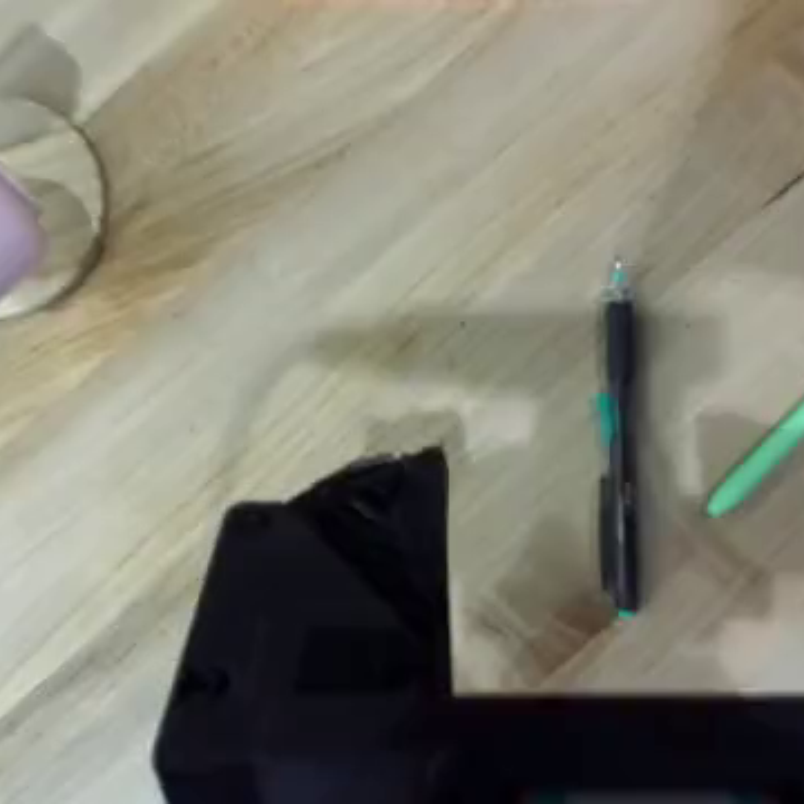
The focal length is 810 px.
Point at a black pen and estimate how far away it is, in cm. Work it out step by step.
Position in the image: (619, 311)
Edges: (614, 264), (620, 615)
Size in the image = √((620 − 614)² + (615 − 264)²) = 351 px
True size ≈ 14.6 cm
Distance = focal length × true size ÷ size in the image = 810 × 14.6 ÷ 351 = 33.7 cm
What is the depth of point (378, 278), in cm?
35.4
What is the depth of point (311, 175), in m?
0.359
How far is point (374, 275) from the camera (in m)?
0.354
